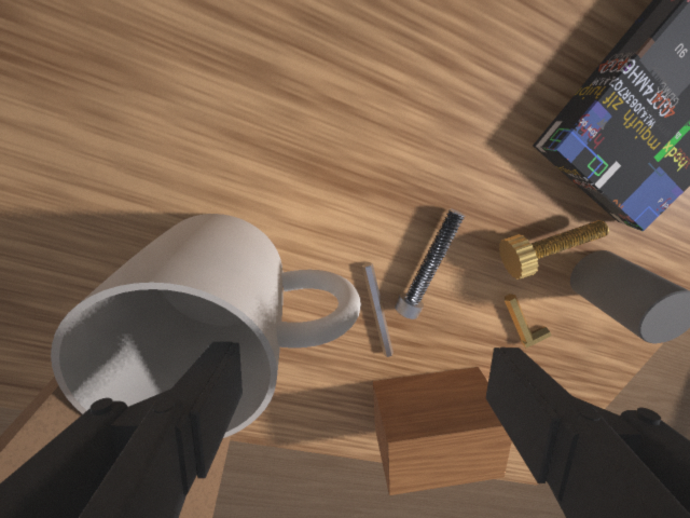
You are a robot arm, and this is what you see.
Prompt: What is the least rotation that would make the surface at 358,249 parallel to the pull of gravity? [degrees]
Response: 90

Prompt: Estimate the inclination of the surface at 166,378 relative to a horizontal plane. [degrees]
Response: 89

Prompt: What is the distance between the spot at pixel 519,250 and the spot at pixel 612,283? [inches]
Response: 2.3

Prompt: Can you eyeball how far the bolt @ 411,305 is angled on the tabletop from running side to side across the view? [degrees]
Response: 69

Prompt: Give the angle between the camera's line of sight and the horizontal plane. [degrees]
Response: 64

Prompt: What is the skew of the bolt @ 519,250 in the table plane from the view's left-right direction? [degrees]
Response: 18

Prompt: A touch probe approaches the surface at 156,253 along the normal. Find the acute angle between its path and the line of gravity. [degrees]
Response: 89

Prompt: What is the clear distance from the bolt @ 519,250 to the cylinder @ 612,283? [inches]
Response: 0.7

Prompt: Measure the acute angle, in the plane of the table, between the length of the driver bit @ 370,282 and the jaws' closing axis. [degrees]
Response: 75

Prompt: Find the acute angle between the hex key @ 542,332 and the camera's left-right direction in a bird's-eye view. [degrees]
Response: 60

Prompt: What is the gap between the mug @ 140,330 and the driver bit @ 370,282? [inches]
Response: 1.0

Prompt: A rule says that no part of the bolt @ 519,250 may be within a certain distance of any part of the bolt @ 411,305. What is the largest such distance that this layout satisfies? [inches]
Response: 1.1

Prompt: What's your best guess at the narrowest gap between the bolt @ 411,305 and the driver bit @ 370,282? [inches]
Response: 0.3

